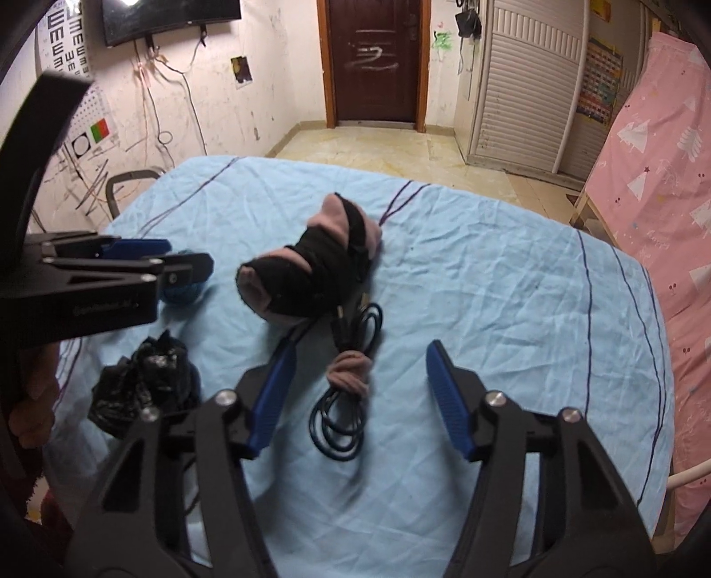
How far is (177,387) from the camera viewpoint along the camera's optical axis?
0.09m

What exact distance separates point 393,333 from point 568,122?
2164mm

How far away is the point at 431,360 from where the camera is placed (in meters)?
0.11

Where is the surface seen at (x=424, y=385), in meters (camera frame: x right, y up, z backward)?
(0.030, -0.050, -0.120)

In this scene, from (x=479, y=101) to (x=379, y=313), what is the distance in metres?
1.88

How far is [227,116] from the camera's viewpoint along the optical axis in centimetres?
123.5

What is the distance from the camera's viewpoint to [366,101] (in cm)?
208.5

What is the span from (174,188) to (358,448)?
1.040 ft

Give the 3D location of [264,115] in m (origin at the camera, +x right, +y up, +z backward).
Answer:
(-0.699, 1.197, -1.647)

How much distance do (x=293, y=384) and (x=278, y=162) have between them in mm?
230

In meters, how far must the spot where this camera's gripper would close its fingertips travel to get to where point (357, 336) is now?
0.01

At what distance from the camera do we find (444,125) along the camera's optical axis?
2.10 metres

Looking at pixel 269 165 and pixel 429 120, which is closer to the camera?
pixel 269 165

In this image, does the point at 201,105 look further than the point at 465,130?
No

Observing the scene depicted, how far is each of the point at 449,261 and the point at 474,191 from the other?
161.3 cm

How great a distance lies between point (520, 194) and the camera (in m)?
1.54

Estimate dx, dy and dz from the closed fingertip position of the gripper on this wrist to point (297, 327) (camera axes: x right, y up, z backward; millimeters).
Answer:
(-34, 11, -13)

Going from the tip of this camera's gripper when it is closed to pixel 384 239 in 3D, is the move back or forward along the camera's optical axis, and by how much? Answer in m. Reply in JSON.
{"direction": "forward", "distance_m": 0.054}

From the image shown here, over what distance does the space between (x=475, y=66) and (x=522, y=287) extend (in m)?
1.90

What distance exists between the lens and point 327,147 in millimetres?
1964

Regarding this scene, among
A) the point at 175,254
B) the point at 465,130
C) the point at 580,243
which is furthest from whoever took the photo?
the point at 465,130

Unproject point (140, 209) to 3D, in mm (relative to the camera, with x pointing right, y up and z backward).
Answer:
(-254, 82, -233)

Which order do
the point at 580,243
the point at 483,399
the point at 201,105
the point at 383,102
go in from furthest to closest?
the point at 383,102 → the point at 201,105 → the point at 580,243 → the point at 483,399

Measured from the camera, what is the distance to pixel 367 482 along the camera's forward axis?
0.09 m

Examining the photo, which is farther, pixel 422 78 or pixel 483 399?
pixel 422 78

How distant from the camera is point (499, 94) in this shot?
129.7 centimetres

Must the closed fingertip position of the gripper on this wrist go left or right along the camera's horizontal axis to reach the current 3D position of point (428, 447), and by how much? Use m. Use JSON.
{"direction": "right", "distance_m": 0.029}
